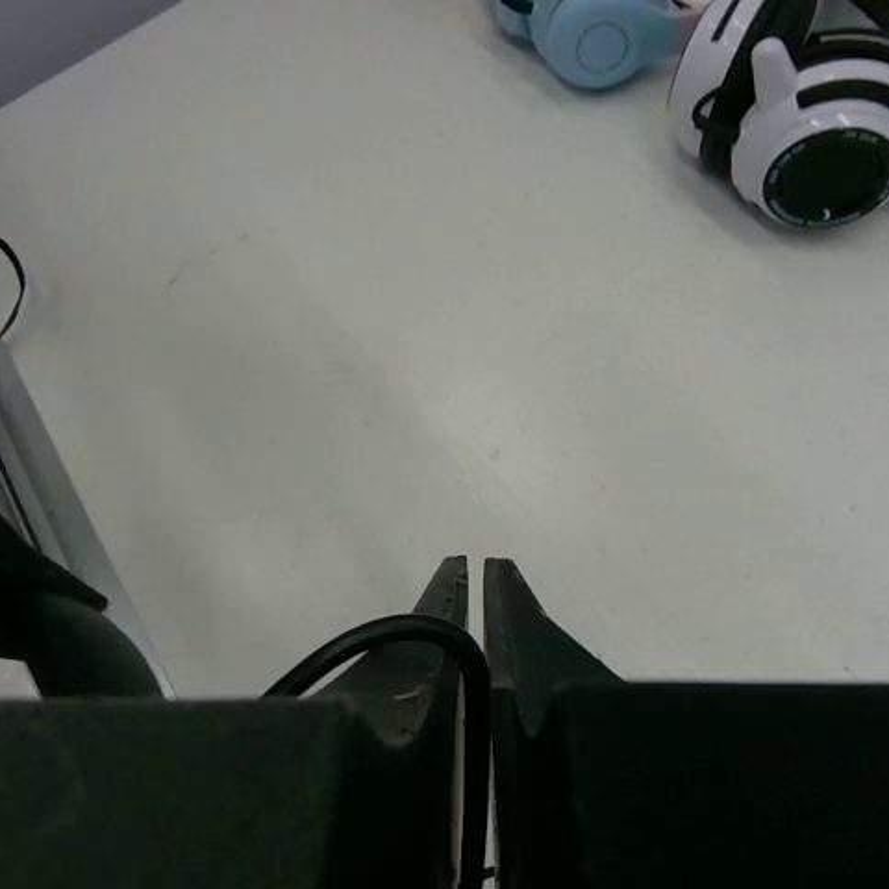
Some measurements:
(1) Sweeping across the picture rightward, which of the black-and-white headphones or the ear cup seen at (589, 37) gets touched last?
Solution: the black-and-white headphones
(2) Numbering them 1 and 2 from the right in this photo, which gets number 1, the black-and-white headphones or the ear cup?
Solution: the black-and-white headphones
